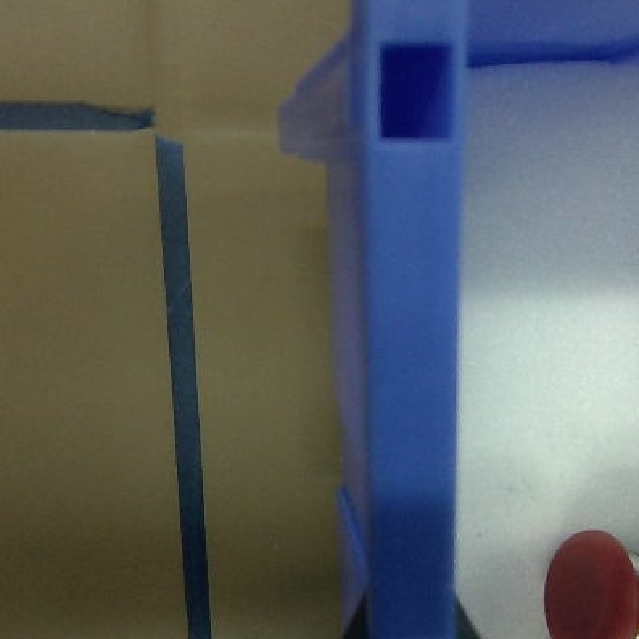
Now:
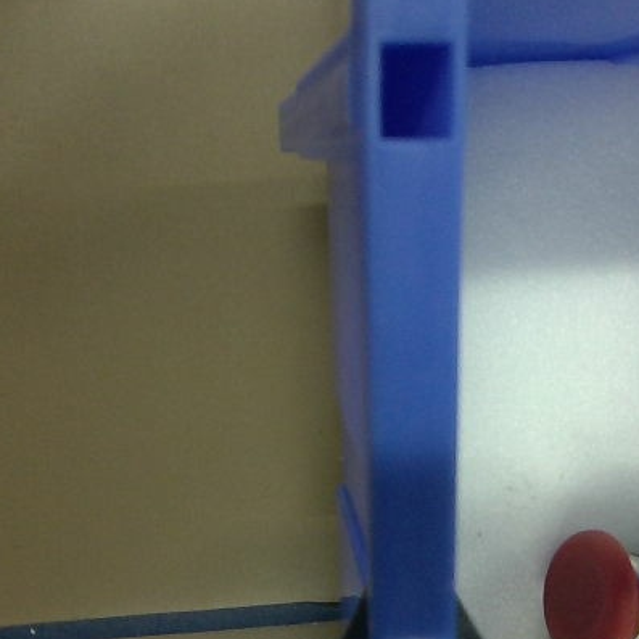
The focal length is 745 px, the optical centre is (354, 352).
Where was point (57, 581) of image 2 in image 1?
out of view
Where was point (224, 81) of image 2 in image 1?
out of view
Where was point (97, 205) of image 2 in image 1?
out of view
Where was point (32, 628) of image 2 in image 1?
out of view
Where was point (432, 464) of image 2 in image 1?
moved
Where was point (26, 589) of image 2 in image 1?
out of view
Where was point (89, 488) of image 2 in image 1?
out of view
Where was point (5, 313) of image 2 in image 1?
out of view
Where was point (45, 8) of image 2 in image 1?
out of view
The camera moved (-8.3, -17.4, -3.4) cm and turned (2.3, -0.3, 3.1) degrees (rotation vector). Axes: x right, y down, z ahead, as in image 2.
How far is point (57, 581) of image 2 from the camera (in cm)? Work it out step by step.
Same point in image 1: out of view, so can't triangulate
Estimated depth ≈ 29.5 cm
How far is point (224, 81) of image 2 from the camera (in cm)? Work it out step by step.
Same point in image 1: out of view, so can't triangulate
Estimated depth ≈ 26.1 cm
